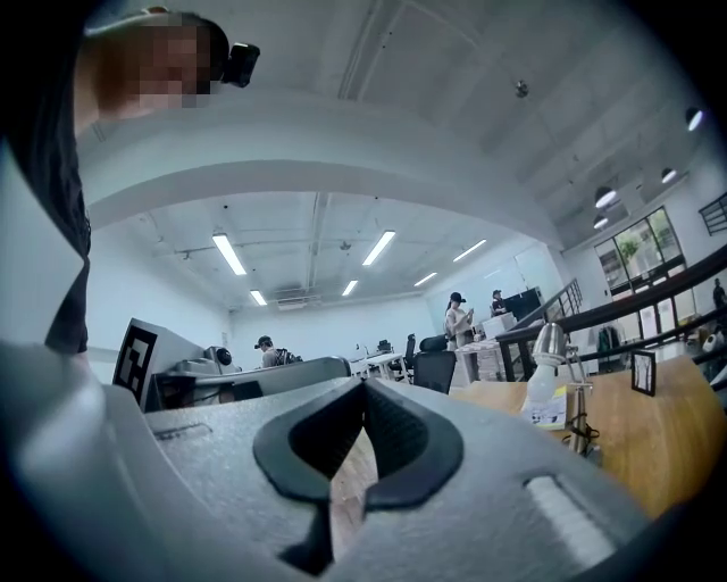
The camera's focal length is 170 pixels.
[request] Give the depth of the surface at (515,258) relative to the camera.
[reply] 154.6 inches
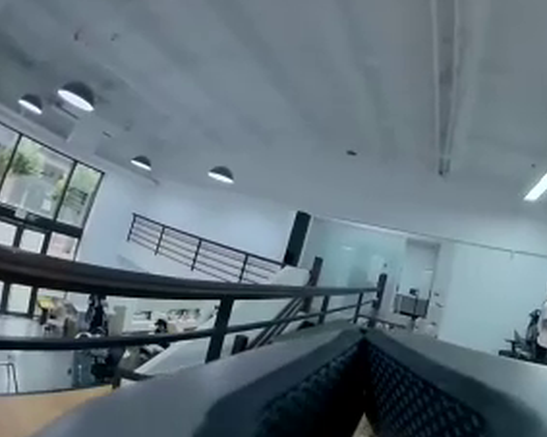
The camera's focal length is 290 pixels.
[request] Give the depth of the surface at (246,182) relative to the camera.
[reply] 268.4 inches
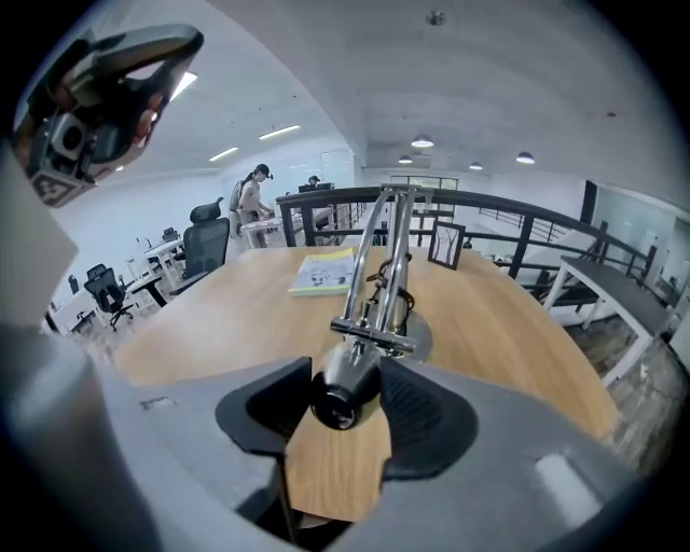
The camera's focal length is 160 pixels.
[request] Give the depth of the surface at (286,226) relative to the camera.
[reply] 38.3 inches
